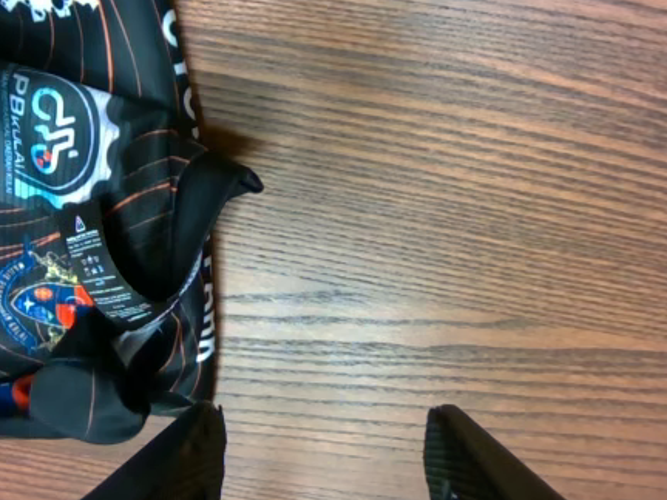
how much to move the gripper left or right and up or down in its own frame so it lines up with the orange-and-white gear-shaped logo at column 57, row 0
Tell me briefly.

Move 8.3 cm to the left and 7.7 cm up.

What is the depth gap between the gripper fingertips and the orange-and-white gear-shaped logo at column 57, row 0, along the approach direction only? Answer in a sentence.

The forward distance from the fingertips along the approach axis to the orange-and-white gear-shaped logo at column 57, row 0 is 10.0 cm.

